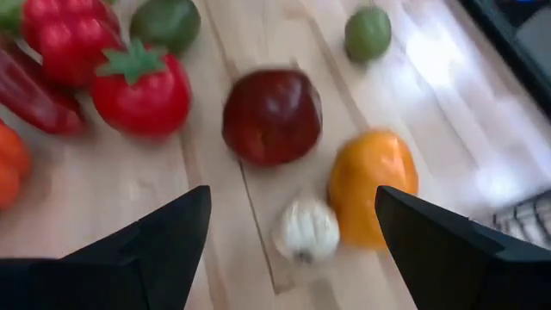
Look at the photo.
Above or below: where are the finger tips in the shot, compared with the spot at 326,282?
Above.
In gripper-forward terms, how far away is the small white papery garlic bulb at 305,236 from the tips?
5.6 cm.
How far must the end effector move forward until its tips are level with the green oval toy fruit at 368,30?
21.1 cm.
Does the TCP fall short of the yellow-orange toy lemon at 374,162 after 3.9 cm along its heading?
Yep.
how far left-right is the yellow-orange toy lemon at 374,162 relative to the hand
Right 5.7 cm.
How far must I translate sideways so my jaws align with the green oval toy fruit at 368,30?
Right 8.4 cm.
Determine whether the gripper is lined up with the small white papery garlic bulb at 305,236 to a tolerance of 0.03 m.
Nope.
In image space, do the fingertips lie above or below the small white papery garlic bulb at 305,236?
Above.
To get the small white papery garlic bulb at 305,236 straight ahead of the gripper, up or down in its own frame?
Down.
